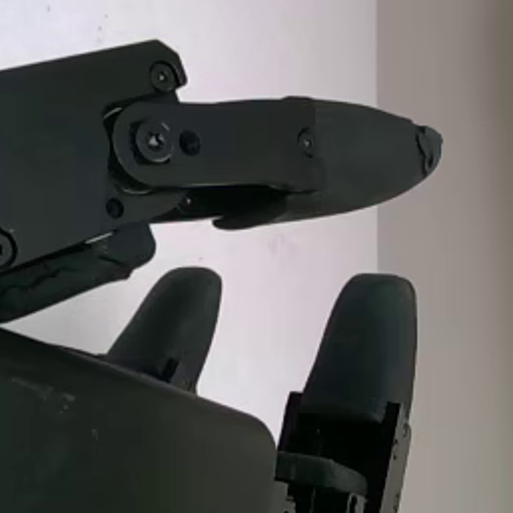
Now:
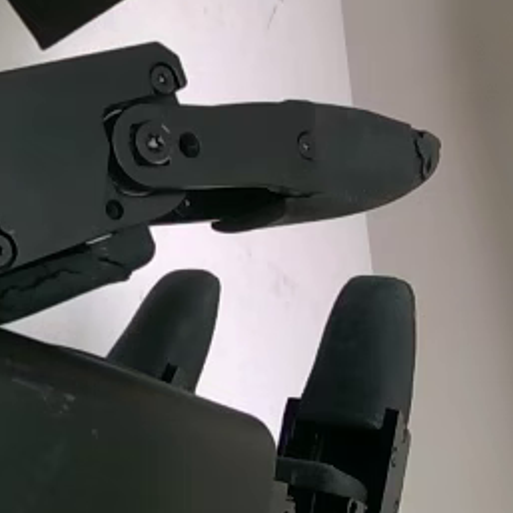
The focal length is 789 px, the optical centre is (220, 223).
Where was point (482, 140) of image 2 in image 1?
[502, 135]
